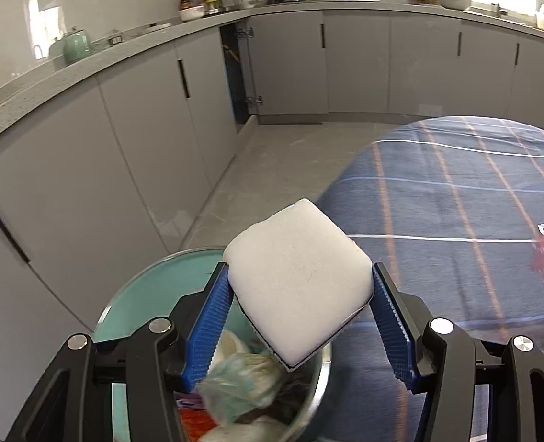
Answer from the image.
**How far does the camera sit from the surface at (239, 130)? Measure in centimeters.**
167.0 cm.

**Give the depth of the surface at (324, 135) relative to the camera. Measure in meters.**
1.706 m.

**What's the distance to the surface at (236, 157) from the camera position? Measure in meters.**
1.629 m.

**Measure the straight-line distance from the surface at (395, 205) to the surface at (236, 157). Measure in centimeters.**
141.9 cm.

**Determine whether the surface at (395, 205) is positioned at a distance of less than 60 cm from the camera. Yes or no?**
Yes.

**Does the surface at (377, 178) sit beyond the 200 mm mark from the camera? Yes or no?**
Yes.

